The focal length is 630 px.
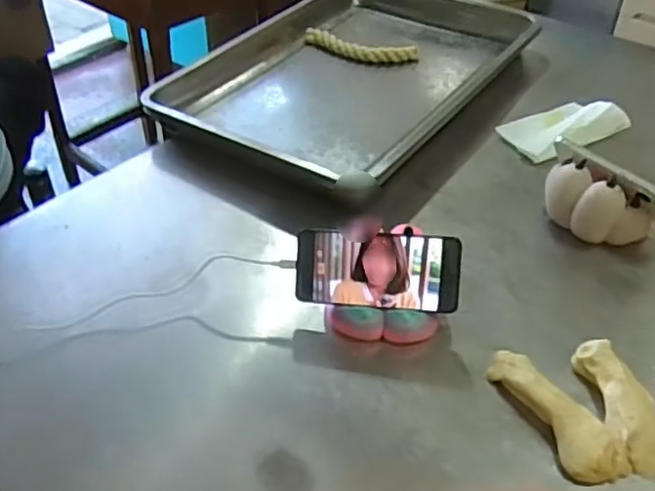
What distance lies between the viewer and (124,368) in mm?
618

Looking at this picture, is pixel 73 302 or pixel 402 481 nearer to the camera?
pixel 402 481

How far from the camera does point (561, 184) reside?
0.772 m

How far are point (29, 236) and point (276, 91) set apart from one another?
477 mm

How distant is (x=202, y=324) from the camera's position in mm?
674

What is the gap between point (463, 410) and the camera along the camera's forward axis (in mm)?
591

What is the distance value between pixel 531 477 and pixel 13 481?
428 millimetres

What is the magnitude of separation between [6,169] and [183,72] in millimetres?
344

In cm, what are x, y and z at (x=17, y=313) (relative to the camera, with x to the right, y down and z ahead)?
(-34.2, 7.5, 67.5)

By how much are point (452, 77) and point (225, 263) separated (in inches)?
22.37

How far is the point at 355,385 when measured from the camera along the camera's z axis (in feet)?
2.031

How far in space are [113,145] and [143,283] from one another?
5.775 feet

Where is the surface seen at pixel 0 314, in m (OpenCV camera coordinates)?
(-0.359, 0.076, 0.672)

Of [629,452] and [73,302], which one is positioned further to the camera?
[73,302]

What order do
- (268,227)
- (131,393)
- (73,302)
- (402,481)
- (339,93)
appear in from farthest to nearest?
(339,93) → (268,227) → (73,302) → (131,393) → (402,481)

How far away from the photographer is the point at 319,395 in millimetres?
606

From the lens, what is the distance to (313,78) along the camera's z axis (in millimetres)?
1088

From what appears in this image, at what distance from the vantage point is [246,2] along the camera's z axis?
4.611 ft

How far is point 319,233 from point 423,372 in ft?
0.554

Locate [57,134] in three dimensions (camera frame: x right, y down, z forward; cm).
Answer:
(-88.6, -36.4, 198.7)

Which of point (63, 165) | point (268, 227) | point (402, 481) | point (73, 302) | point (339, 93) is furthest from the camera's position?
point (63, 165)

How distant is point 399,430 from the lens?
58.2 cm
